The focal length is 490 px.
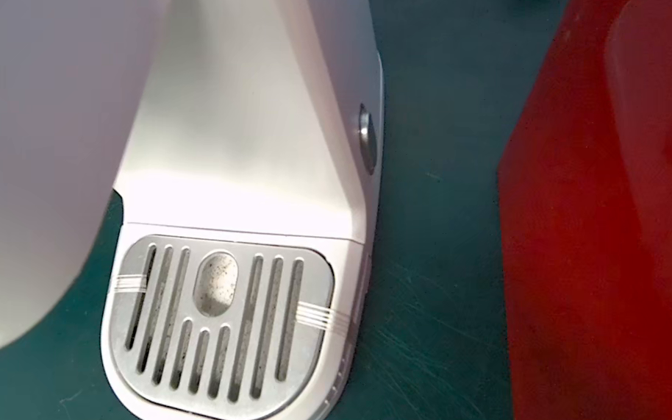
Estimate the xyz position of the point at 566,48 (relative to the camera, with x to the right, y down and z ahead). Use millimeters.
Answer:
(61, -41, 162)

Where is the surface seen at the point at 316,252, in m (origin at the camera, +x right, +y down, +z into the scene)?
(-0.010, 0.017, 0.215)

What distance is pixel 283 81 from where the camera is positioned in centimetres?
15.2

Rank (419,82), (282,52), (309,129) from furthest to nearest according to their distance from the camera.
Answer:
(419,82) > (309,129) > (282,52)

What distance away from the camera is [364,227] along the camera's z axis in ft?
0.719

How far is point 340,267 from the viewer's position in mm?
211

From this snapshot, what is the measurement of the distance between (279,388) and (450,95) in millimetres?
154

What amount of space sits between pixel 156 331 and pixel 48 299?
0.451ft

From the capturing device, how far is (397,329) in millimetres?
219

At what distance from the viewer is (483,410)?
0.202 m

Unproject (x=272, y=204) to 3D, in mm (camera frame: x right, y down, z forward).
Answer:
(-28, -2, 213)

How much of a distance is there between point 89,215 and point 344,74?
11.3 centimetres

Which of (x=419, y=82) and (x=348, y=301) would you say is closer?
(x=348, y=301)

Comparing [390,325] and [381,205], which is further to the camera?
[381,205]

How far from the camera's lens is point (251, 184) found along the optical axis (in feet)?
0.670

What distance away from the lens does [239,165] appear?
0.193m

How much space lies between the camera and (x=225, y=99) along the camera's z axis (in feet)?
0.525

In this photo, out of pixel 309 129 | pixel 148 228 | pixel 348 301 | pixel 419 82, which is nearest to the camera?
pixel 309 129

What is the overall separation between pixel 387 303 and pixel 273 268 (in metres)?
0.052

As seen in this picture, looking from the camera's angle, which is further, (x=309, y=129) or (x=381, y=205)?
(x=381, y=205)

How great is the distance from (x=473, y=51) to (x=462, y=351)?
138 millimetres

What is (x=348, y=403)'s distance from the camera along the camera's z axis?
209 mm
